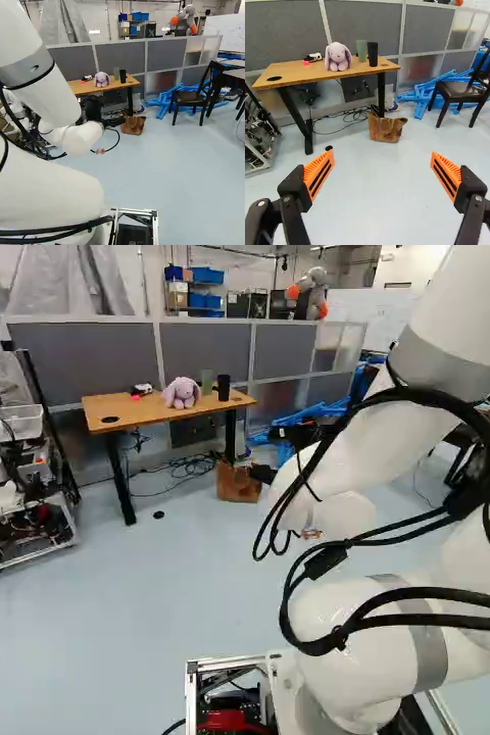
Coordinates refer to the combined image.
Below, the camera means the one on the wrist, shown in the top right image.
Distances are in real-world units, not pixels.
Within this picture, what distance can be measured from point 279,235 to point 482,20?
3.514 meters

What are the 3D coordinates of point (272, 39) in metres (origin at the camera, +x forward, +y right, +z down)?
(1.188, -0.825, -0.719)

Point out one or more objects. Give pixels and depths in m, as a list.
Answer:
- green cup (362, 50): 1.126 m
- brown bag (385, 128): 1.211 m
- dark chair (460, 89): 1.257 m
- black cup (372, 54): 1.000 m
- purple plush rabbit (338, 57): 0.930 m
- wooden-topped table (297, 75): 0.965 m

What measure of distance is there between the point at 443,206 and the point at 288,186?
1.049 meters

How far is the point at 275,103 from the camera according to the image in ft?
5.020

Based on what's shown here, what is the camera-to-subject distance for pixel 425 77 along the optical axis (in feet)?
6.557

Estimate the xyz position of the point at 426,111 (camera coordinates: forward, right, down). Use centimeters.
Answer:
(170.1, 85.8, -16.1)

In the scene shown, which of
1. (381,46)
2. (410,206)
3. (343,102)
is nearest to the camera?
(410,206)

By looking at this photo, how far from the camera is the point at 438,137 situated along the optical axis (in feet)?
4.224

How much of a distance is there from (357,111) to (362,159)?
0.835 m

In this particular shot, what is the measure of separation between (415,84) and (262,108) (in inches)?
79.12

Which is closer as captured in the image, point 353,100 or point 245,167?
point 245,167

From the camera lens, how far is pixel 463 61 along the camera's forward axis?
81.60 inches

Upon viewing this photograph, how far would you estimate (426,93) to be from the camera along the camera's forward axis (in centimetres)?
184.9

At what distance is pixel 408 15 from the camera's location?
142.8 centimetres

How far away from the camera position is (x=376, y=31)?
4.677ft

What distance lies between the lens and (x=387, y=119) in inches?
45.48

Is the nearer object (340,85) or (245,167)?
(245,167)
